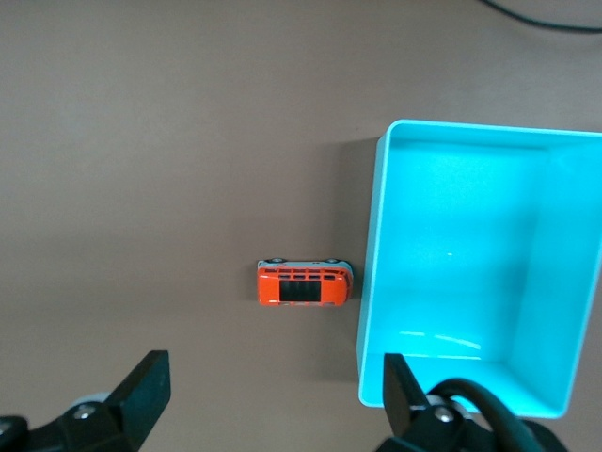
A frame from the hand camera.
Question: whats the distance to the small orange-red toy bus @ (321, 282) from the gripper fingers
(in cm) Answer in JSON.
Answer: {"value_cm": 27.4}

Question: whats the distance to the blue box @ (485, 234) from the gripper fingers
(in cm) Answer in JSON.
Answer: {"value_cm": 40.2}

